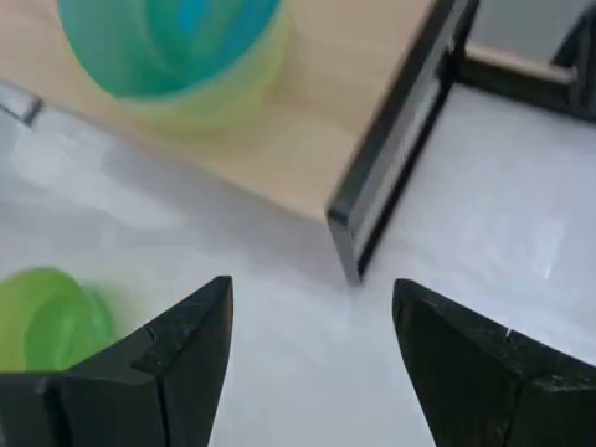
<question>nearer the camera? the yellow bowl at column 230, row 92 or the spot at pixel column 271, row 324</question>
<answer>yellow bowl at column 230, row 92</answer>
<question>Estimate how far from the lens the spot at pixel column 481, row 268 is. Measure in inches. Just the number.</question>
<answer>13.1</answer>
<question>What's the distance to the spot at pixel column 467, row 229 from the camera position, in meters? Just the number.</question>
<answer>0.343</answer>
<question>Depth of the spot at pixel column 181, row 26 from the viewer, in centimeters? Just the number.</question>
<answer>21.4</answer>
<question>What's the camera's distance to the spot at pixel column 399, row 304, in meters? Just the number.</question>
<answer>0.101</answer>
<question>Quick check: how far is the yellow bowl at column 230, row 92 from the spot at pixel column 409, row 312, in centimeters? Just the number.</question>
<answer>15.1</answer>
